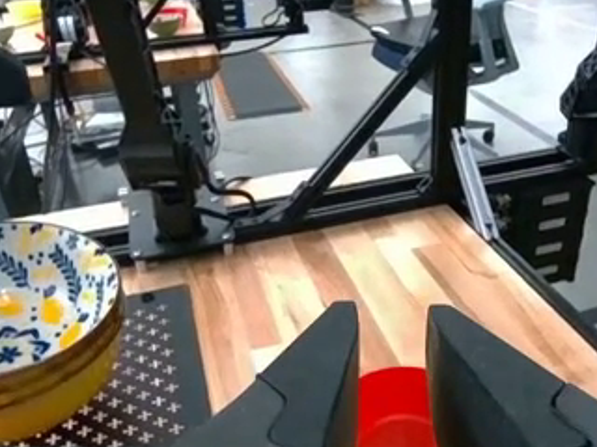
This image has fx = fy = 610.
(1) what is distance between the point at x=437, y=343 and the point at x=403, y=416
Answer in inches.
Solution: About 17.8 in
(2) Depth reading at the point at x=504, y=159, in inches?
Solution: About 36.0 in
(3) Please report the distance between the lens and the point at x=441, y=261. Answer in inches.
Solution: About 28.4 in
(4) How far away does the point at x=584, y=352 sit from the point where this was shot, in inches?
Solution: About 22.2 in
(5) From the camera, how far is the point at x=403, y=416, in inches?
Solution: About 20.2 in
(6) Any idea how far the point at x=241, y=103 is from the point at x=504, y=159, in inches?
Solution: About 121.1 in
